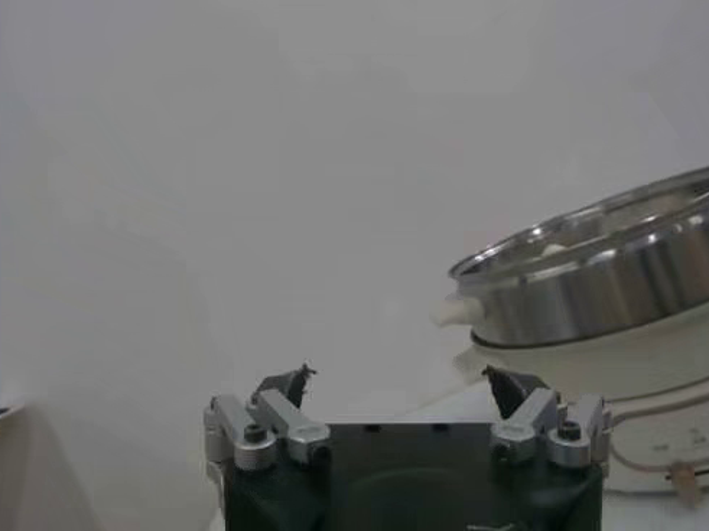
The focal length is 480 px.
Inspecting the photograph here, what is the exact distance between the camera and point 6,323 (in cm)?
68.0

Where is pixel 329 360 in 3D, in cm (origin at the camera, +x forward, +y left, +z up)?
(73.5, 3.7, -14.6)

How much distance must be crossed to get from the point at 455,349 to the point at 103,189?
57.6 cm

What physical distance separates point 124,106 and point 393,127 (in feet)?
1.272

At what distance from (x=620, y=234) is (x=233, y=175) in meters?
0.532

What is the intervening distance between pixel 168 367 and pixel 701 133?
978 mm

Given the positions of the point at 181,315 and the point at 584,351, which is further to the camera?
the point at 181,315

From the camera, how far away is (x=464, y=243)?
0.757 metres

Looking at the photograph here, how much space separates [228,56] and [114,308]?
1.306 feet

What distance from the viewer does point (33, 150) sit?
2.206 ft

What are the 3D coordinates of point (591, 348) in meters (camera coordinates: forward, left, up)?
(0.355, -0.181, -0.063)

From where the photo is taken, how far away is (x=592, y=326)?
354 mm

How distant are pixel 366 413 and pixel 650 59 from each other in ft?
2.538

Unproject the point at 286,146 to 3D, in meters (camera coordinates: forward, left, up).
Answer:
(0.714, 0.100, 0.176)

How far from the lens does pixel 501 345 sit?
0.414 m

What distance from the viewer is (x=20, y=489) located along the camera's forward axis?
69.4cm

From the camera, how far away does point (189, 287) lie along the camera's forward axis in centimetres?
70.5

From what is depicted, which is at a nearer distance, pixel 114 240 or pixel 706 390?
pixel 706 390

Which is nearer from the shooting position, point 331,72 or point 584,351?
point 584,351

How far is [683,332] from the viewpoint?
1.094 feet

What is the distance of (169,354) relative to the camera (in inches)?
27.80
